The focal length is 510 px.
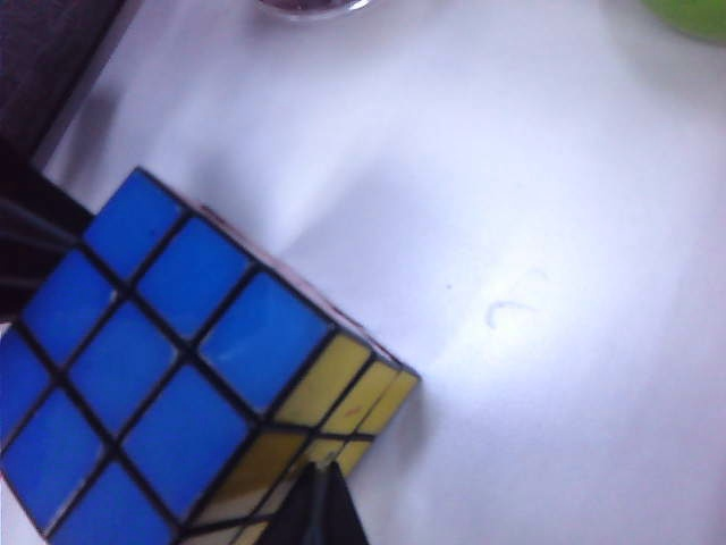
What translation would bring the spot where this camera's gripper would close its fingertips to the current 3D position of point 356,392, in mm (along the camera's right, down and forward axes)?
(6, -13, 6)

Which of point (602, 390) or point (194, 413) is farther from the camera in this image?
point (602, 390)

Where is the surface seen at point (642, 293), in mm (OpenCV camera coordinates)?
(64, 5, 121)

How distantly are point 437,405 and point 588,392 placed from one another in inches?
1.38

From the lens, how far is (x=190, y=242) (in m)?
0.092

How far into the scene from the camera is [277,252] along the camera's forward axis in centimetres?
15.6

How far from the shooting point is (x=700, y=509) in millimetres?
105

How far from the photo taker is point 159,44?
0.202 meters

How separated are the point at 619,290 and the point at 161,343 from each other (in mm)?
101

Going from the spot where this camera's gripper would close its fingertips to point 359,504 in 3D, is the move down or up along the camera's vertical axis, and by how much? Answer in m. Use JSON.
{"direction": "down", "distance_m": 0.020}

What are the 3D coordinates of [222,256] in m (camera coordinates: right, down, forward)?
(-0.025, -0.003, 0.089)

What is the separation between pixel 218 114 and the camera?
181 millimetres

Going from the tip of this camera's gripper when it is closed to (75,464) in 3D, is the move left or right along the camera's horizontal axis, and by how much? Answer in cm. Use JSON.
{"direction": "left", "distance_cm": 4.0}

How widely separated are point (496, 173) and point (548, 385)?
0.058 m

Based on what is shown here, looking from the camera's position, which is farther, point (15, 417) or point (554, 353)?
point (554, 353)

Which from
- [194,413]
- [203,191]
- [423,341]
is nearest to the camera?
[194,413]

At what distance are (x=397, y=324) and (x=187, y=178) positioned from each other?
0.302 feet

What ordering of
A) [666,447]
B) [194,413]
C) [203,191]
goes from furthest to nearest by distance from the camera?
[203,191], [666,447], [194,413]

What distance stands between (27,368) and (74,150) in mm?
133

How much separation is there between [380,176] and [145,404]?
9.3 cm

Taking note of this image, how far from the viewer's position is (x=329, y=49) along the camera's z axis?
0.174 m

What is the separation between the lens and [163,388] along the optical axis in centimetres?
8.5

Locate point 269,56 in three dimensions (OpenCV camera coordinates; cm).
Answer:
(-3.5, -7.5, 18.2)

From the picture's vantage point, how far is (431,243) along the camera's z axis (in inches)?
5.57

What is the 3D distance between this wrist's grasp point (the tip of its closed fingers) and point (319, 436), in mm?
6

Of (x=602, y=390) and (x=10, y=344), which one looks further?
(x=602, y=390)

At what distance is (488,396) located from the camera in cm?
12.5
